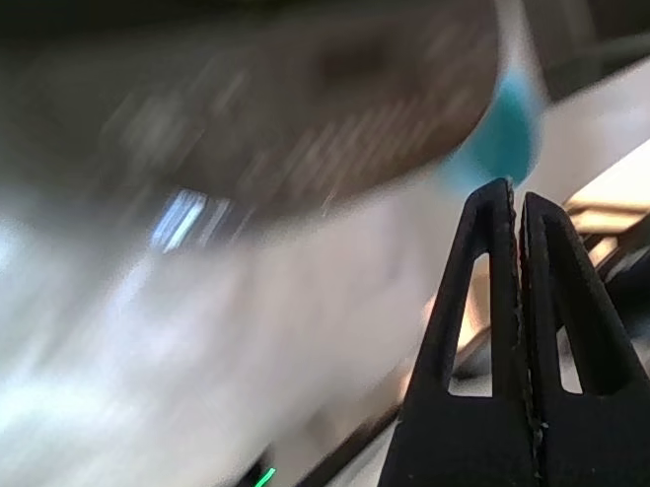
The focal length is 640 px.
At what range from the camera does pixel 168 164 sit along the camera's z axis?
0.835 feet

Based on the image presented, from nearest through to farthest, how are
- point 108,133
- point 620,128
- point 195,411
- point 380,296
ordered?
point 108,133 < point 195,411 < point 380,296 < point 620,128

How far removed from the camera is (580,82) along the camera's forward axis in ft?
2.514

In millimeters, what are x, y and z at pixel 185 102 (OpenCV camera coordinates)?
(-52, -55, 260)

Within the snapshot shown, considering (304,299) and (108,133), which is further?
(304,299)

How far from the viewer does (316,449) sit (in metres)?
0.474

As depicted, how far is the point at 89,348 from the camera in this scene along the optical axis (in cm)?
38.6

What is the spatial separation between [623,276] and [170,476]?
1.461 feet

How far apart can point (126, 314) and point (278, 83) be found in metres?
0.185

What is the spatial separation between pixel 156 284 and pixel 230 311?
0.187ft

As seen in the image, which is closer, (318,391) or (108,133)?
(108,133)

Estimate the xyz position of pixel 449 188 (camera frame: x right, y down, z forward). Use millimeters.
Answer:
(117, -51, 592)

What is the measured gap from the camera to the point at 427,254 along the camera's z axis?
57.2 centimetres

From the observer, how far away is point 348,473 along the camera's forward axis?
489 mm

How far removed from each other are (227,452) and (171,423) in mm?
45

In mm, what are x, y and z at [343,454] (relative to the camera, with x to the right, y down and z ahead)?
(16, 159, 490)

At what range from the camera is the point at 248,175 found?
0.890 ft

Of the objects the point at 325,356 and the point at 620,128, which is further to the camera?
the point at 620,128

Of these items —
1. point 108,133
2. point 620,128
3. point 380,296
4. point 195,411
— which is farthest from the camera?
point 620,128

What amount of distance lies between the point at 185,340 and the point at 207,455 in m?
0.074

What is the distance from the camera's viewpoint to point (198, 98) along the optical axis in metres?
0.263

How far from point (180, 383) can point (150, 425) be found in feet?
0.094

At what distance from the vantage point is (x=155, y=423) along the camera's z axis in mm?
403
